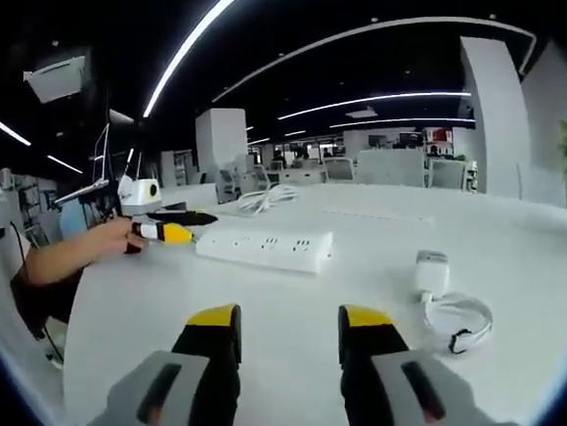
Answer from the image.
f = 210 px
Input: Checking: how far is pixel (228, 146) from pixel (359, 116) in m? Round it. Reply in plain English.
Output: As the crow flies, pixel (228, 146) to pixel (359, 116) is 3.2 meters.
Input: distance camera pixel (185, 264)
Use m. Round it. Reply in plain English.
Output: Relative to the camera, pixel (185, 264) sits at a depth of 0.3 meters.
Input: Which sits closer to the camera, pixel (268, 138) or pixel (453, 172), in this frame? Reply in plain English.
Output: Looking at pixel (268, 138) and pixel (453, 172), the camera sits closer to pixel (453, 172).
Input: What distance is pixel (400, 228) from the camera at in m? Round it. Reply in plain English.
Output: Along the camera's viewing axis, pixel (400, 228) is 0.3 meters out.
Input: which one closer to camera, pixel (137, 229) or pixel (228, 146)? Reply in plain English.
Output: Between pixel (137, 229) and pixel (228, 146), the lens is nearest to pixel (137, 229).
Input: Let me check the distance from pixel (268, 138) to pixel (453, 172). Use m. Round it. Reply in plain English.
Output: From pixel (268, 138) to pixel (453, 172) it is 4.8 meters.
